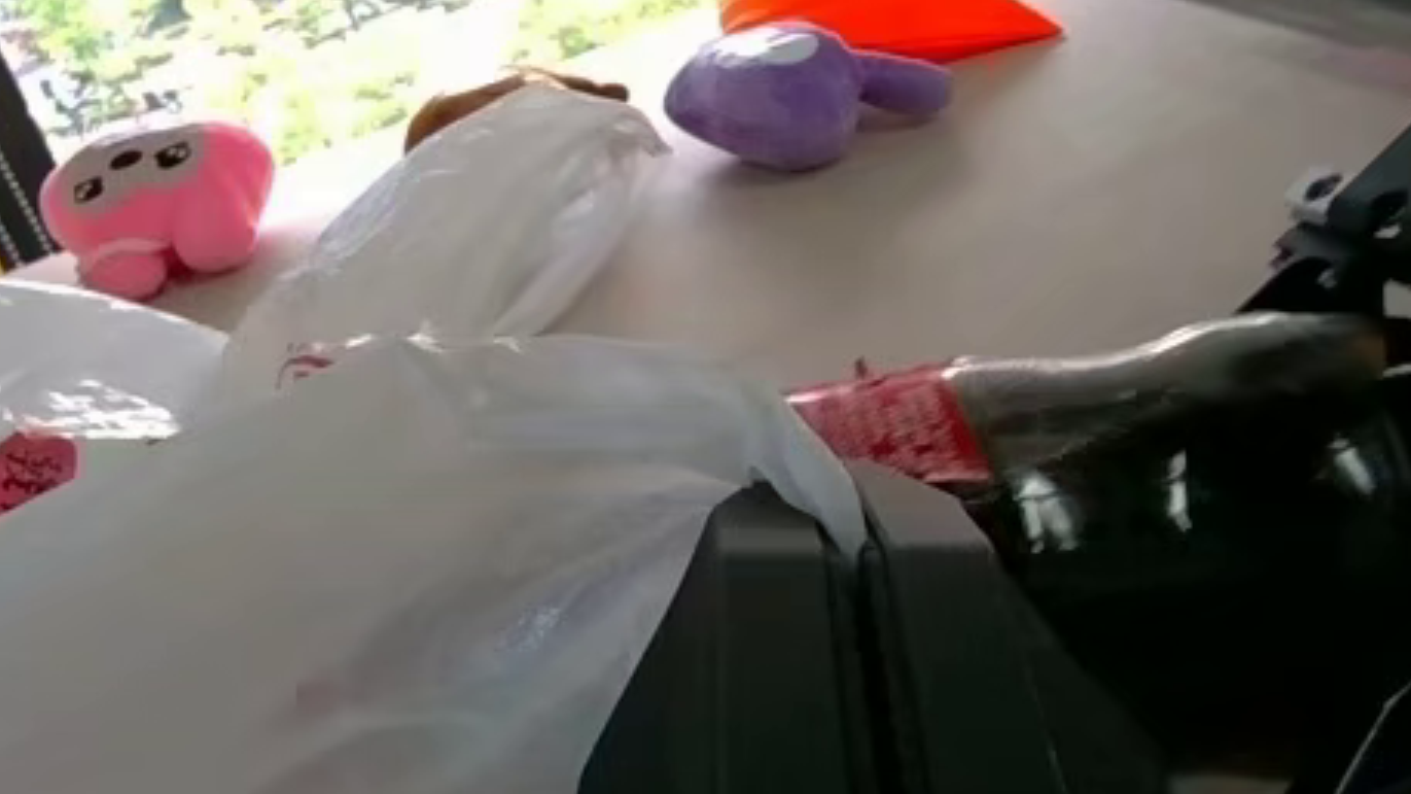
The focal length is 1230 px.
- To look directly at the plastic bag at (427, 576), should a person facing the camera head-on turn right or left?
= right
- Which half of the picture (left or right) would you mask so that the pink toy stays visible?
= right
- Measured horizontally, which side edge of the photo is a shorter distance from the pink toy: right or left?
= left
